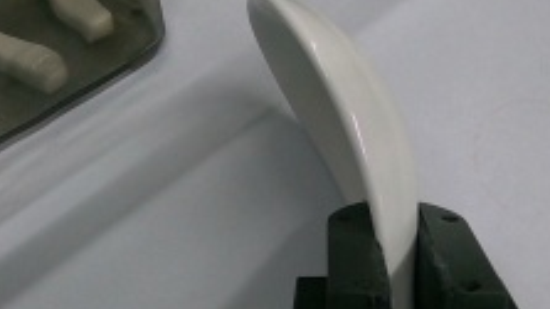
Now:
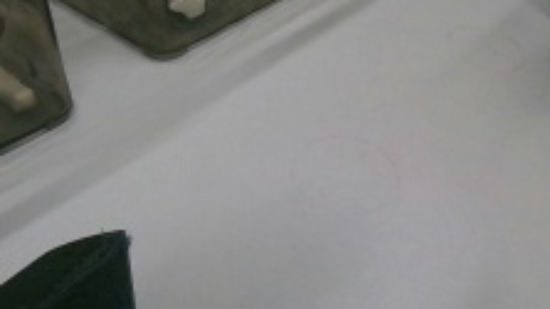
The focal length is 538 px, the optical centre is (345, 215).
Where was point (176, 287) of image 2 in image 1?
out of view
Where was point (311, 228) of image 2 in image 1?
[510, 249]
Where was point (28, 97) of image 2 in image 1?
[106, 23]
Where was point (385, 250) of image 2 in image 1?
out of view
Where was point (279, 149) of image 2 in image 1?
[456, 115]
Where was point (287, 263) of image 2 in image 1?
hidden
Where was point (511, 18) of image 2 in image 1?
out of view
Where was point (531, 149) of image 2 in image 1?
out of view
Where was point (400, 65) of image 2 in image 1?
out of view
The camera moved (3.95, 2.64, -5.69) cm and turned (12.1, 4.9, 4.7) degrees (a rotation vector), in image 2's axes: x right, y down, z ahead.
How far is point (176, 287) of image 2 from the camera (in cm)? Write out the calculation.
Match in image 1: out of view, so can't triangulate
Estimated depth: about 15.5 cm
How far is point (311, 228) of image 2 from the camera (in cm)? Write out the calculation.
Match in image 1: (510, 249)
Lens distortion: small
With the camera's turn undone = (510, 249) rotated by (-12.1, -4.9, -4.7) degrees = (472, 352)
Disparity in x = 472 - 311 = 161 px
Pixels from centre = 472 - 345 = 127 px
Depth = (focal length * move right - pixels from centre * move ahead) / disparity = (538 * 3.95 - 127 * (-5.69)) / 161 = (2125.1 - (-722.63)) / 161 = 2847.73 / 161 = 17.7 cm
